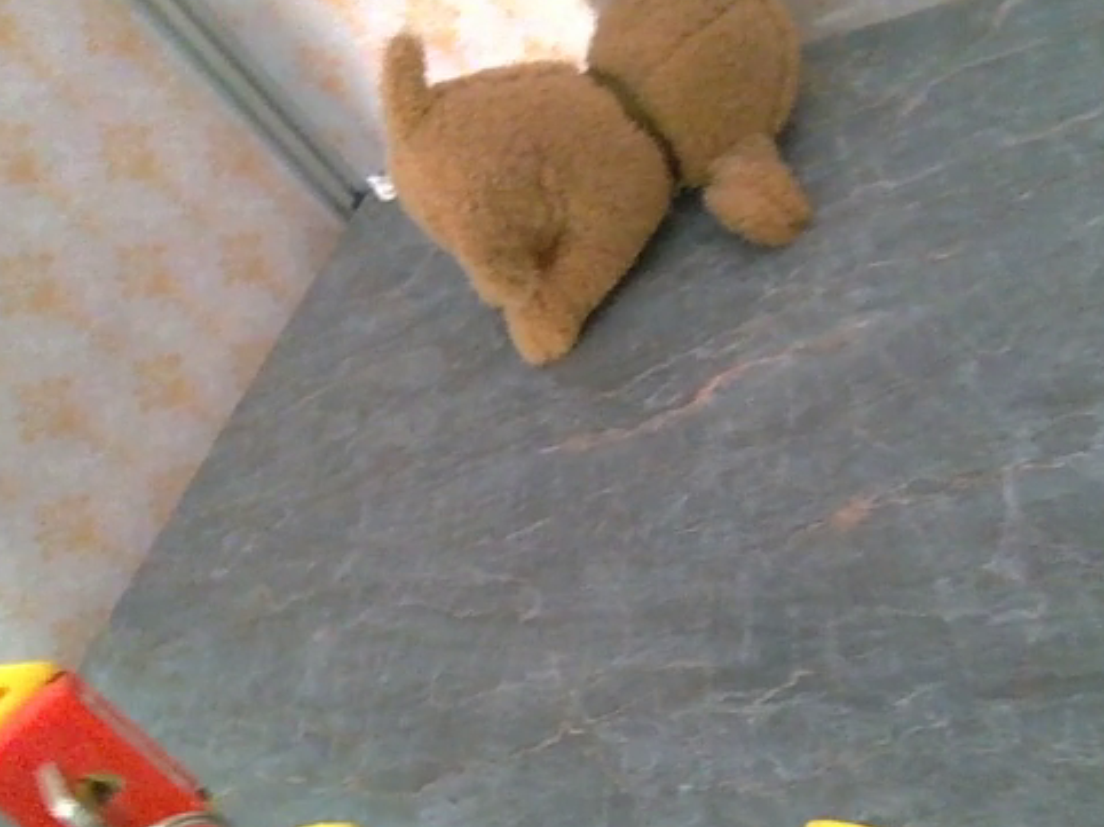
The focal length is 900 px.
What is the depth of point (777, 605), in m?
0.366
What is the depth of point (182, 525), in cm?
67.7
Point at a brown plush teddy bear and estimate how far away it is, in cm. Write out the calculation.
Pixel: (541, 170)
Endpoints: (410, 212), (775, 133)
Span in pixels = √((775 − 410)² + (212 − 133)²) = 373 px
True span ≈ 20.5 cm
Distance = focal length × true span ÷ span in pixels = 900 × 20.5 ÷ 373 = 49.5 cm
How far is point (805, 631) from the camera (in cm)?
35.3
